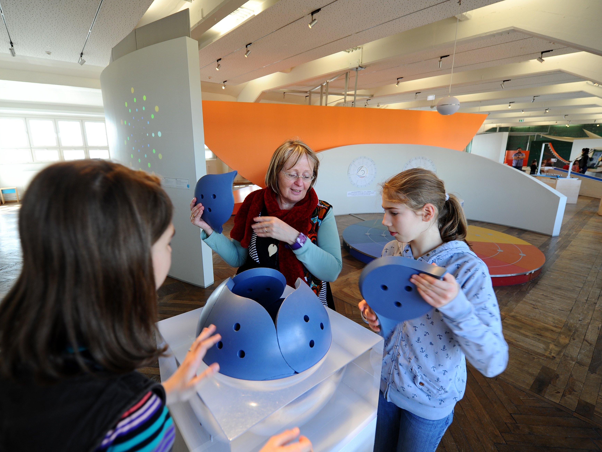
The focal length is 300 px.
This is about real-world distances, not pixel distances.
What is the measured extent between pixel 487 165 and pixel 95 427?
29.8ft

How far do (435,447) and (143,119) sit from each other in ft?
13.7

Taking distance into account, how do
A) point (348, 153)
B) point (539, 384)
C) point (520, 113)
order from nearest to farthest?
1. point (539, 384)
2. point (348, 153)
3. point (520, 113)

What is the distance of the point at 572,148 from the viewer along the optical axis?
18.4m

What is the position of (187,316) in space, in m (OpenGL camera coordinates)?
(-0.43, -0.34, -1.09)

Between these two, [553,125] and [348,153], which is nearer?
[348,153]

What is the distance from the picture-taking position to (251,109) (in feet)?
20.3

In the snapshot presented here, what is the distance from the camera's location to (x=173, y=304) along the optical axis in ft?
11.0

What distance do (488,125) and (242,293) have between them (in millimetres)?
23616

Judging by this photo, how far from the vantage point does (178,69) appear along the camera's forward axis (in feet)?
10.5

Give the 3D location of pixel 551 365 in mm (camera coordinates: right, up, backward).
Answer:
(2108, -1179, -2590)

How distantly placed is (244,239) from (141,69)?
3272mm

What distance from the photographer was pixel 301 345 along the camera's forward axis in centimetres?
77

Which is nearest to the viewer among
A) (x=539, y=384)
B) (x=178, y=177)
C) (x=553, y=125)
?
(x=539, y=384)

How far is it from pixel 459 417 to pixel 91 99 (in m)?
12.7

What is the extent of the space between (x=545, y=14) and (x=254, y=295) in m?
5.49

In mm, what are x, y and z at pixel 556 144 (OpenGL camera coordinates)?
(16057, 5110, -19345)

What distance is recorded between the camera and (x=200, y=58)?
19.8 ft

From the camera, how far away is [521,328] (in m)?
3.13

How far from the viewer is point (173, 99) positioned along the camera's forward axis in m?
3.31

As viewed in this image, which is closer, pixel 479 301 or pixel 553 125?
pixel 479 301

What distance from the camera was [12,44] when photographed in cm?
456

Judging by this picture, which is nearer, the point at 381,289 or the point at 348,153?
the point at 381,289
